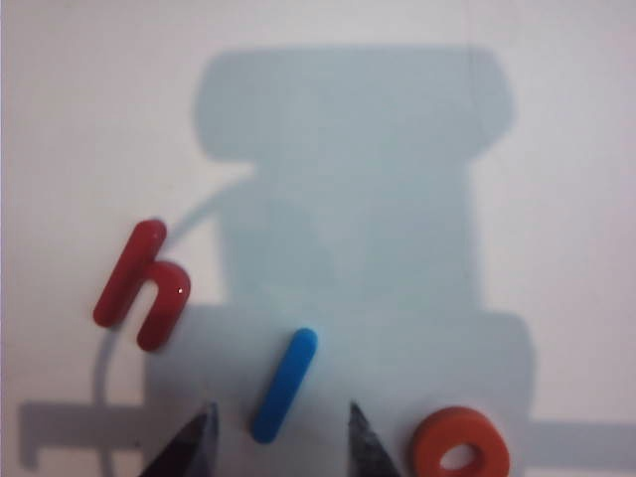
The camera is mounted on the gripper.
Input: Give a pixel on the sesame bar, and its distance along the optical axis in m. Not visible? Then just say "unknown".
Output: unknown
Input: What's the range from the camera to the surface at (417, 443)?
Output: 0.120 m
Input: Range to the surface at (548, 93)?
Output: 0.117 m
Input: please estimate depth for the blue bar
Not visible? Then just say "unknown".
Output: 0.122 m
